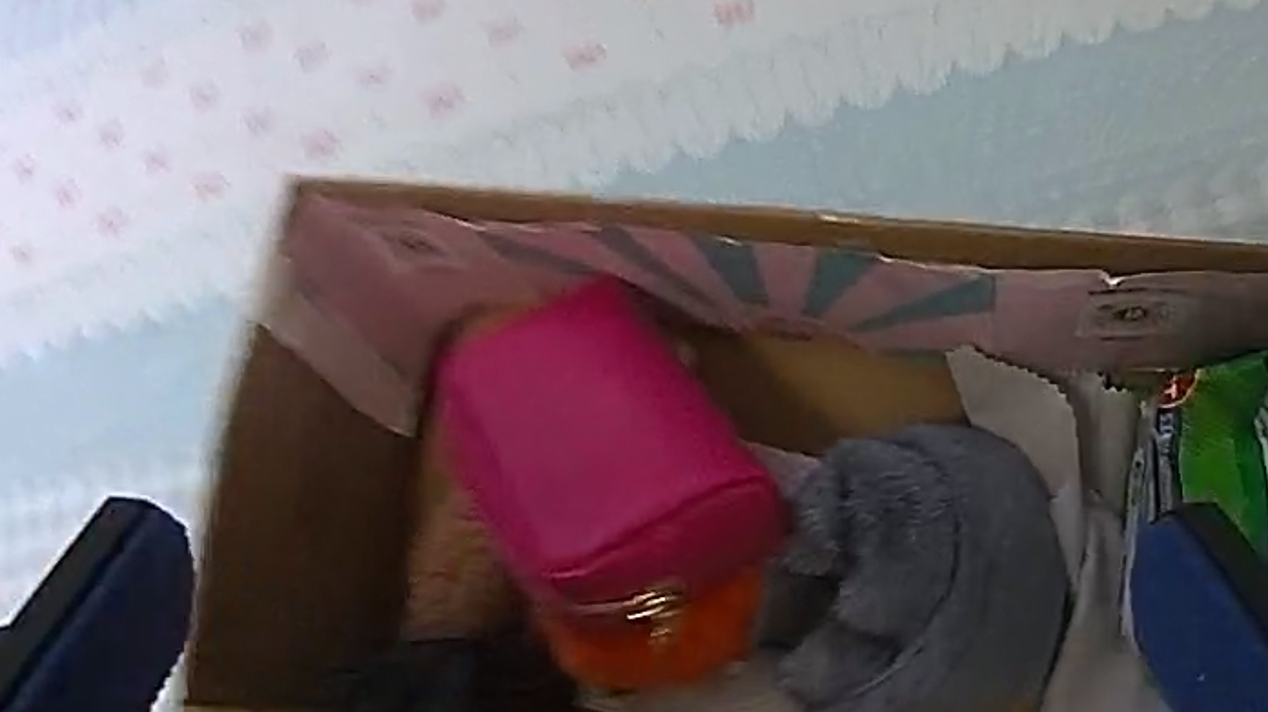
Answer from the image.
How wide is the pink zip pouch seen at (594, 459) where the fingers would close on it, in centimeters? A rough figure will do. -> 7cm wide.
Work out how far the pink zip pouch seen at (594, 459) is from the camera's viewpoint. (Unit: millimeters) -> Its depth is about 289mm.
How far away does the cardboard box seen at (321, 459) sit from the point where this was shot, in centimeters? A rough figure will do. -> That's 35cm.
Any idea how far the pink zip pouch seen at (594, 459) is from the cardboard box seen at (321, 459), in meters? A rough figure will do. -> ~0.11m
